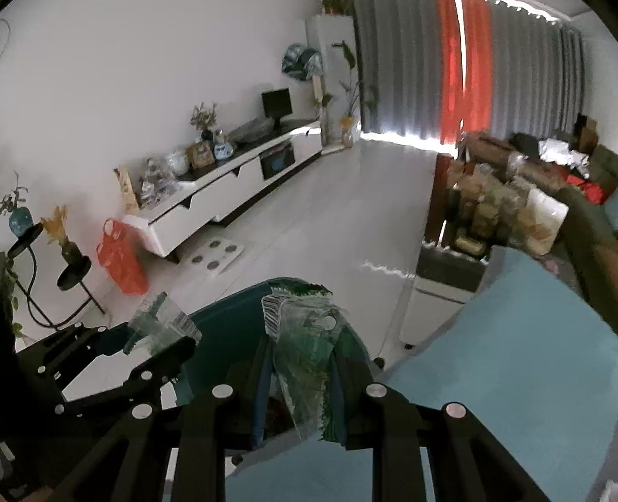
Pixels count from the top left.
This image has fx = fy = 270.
**The spot at (414, 76) further away than the spot at (239, 481)?**
yes

**The spot at (469, 375) further away than the spot at (386, 64)?**
no

**The spot at (95, 231) further away than the spot at (459, 119)?**
no

**Depth to the spot at (106, 198), please. Report lengths in m. Answer in a sentence.**
Its depth is about 1.25 meters.

**For the log: distance between the spot at (239, 481) and the spot at (106, 198) in m? Tell me briefly.**
roughly 1.70 meters

